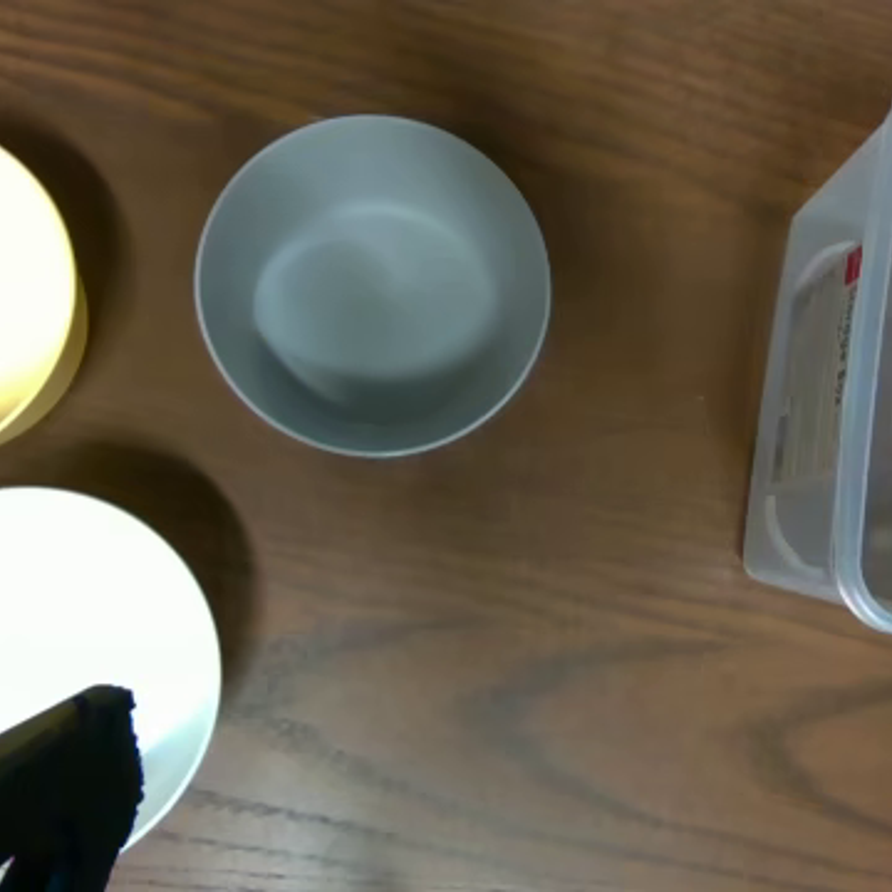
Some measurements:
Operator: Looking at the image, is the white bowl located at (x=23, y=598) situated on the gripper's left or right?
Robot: left
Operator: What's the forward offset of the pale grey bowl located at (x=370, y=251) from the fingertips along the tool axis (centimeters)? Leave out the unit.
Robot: 25.0
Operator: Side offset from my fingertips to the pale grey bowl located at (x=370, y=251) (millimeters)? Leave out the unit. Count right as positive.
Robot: -55
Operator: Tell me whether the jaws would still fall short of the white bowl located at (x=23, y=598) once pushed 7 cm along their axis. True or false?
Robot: True.
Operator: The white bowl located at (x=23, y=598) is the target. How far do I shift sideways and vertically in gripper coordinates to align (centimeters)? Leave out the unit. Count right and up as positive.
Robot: [-17.3, -10.2]
